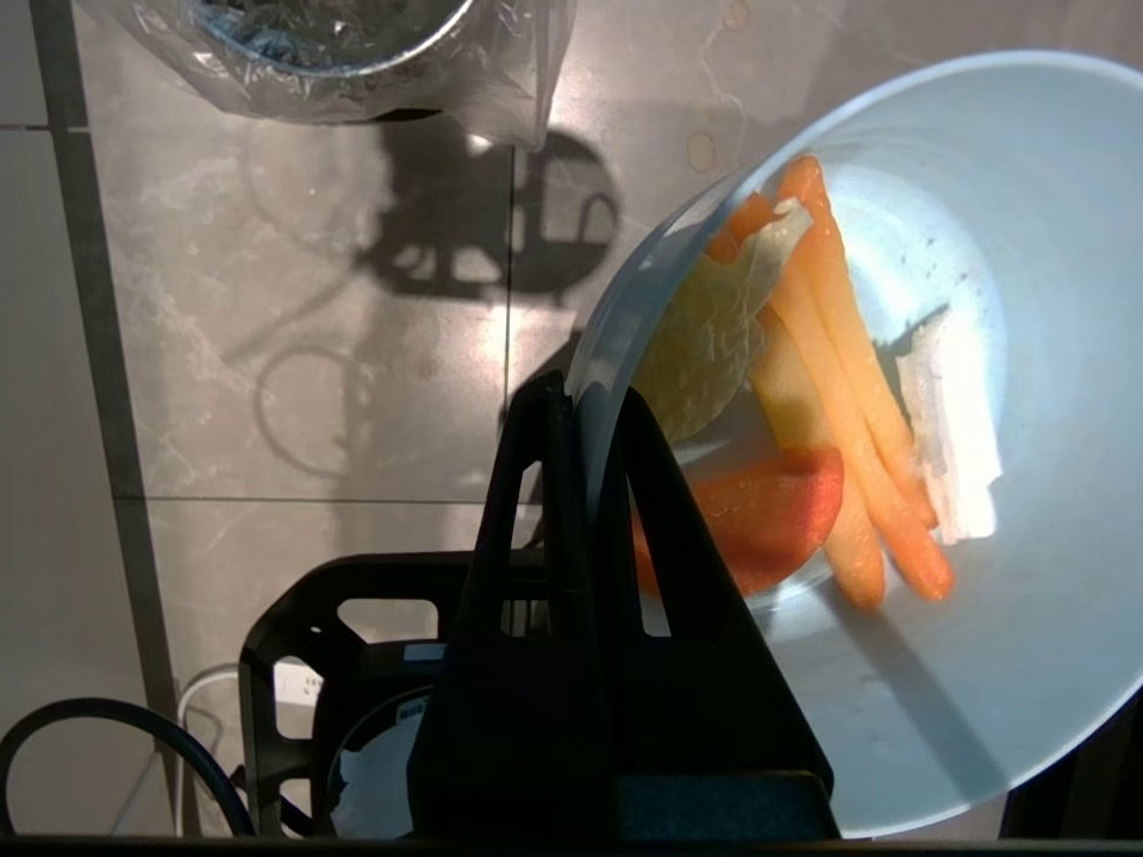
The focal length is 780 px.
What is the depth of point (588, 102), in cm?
67.2
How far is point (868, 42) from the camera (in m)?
0.663
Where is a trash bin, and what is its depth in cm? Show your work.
Pixel: (342, 49)
Edges: (179, 74), (558, 74)
Span in the image = 558 − 179 = 379 px
Actual span ≈ 21.9 cm
Depth = focal length × actual span / span in the image = 780 × 21.9 / 379 = 45.1 cm
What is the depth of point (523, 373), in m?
0.759
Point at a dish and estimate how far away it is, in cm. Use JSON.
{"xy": [1045, 476], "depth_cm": 19.9}
